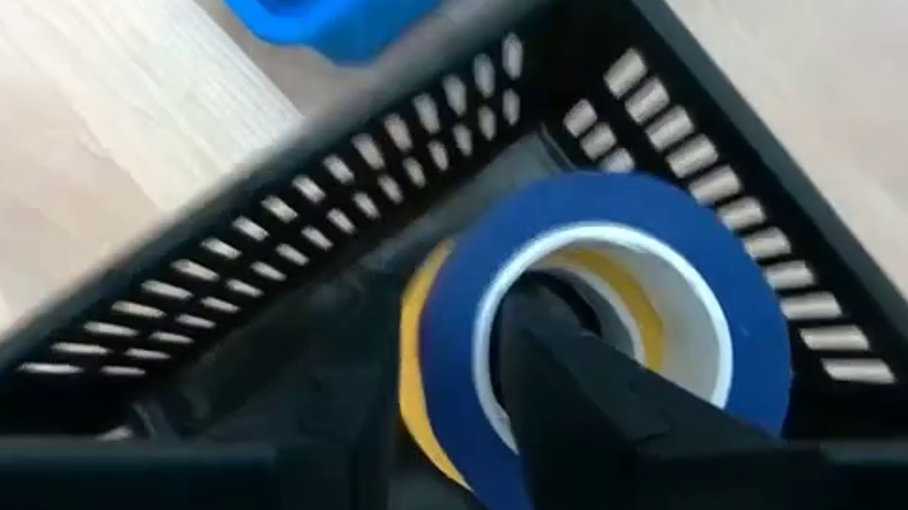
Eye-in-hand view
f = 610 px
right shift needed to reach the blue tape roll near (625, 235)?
Yes.
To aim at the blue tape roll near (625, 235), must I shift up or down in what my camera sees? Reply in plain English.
Needs to go up.
